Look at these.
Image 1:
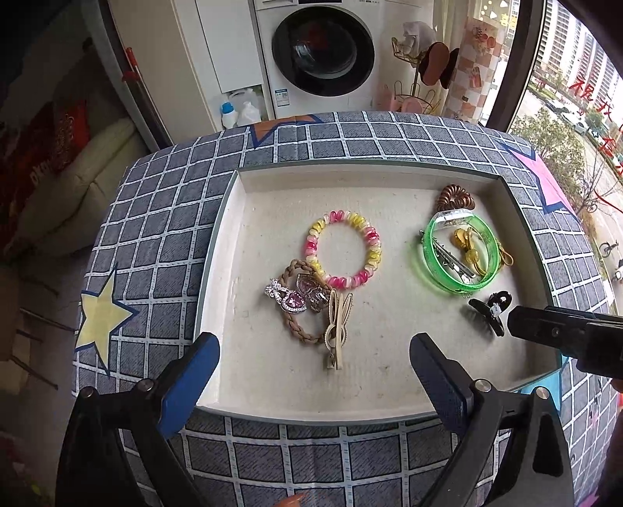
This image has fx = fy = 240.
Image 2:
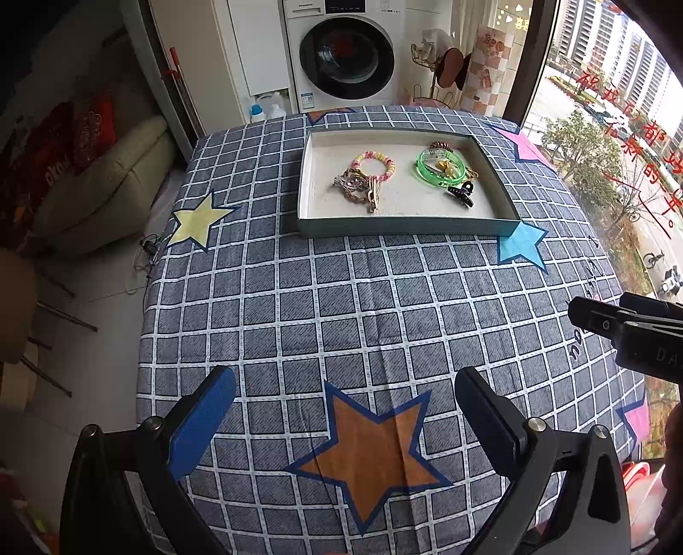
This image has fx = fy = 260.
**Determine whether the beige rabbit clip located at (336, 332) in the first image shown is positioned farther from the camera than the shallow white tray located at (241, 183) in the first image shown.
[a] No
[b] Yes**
a

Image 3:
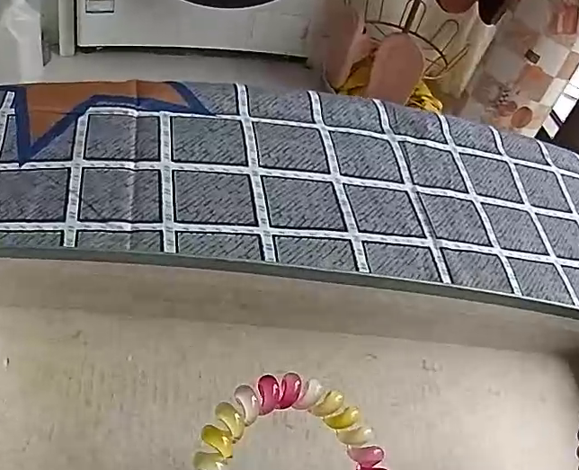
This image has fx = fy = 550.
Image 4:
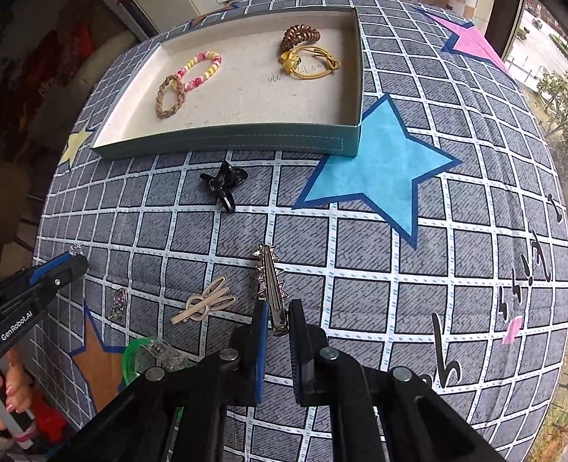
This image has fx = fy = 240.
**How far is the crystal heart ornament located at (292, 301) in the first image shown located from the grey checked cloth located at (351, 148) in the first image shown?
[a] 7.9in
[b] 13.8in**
a

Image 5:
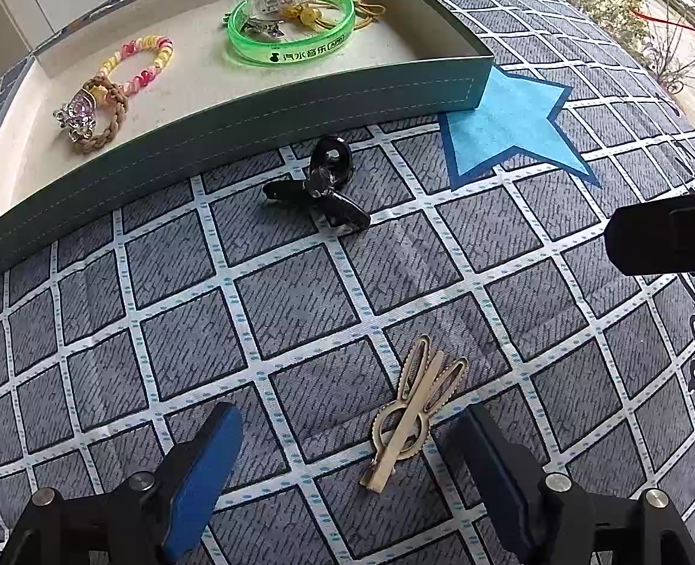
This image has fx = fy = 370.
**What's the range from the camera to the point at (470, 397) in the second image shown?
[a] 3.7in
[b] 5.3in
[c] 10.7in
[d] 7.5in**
a

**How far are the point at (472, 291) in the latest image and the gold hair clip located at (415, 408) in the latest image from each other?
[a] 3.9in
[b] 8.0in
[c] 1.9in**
c

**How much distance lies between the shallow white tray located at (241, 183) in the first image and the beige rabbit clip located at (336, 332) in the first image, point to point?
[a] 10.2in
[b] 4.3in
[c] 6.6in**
c

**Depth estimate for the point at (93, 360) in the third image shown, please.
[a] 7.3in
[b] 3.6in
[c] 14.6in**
a

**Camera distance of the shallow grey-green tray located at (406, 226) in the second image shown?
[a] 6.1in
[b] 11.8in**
b

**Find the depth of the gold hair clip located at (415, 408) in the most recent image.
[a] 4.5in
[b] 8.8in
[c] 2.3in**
a

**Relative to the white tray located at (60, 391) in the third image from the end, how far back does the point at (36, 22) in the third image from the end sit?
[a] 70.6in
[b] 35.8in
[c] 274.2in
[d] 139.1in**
b

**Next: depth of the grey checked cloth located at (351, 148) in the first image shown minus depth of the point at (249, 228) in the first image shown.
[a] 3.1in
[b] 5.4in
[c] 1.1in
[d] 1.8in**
d

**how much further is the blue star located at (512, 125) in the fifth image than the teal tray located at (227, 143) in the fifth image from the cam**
0.9in

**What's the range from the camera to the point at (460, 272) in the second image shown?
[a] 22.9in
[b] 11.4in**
b

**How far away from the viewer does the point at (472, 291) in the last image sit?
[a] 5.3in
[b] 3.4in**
a

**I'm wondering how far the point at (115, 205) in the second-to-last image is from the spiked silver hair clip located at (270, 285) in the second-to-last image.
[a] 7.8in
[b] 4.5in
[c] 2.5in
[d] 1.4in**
a

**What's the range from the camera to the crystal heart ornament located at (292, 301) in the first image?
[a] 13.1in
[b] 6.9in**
b

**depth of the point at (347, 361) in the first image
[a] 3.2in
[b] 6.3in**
b

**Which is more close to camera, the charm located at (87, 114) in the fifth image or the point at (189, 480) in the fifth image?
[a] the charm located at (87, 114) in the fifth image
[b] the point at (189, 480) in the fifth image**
b

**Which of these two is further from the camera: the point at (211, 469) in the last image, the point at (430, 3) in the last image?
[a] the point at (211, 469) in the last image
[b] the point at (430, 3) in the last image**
b

